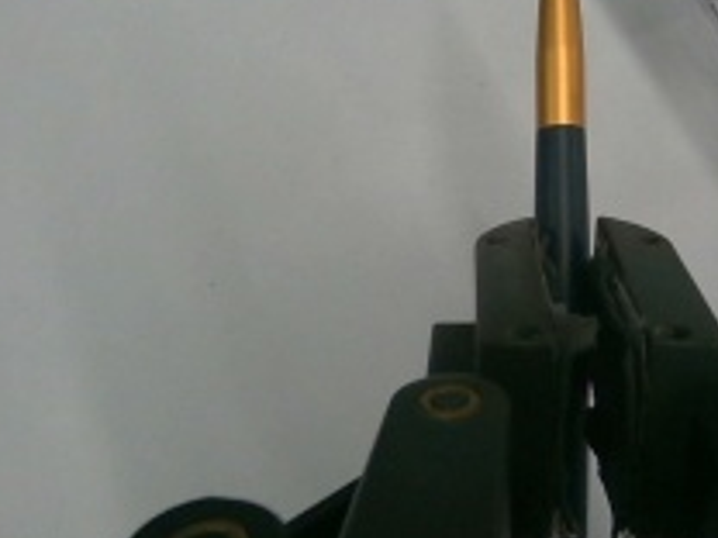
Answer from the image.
The camera is separated from the dark pen at pixel [560, 60] by 9.2 cm.
The spot at [146, 163] is farther from the camera than the spot at [526, 356] by 11.8 cm.
Comparing the spot at [699, 46] with the spot at [98, 187], the object at greater depth is the spot at [98, 187].
The depth of the spot at [678, 132] is 15.6 cm.
The depth of the spot at [505, 174] is 16.5 cm.
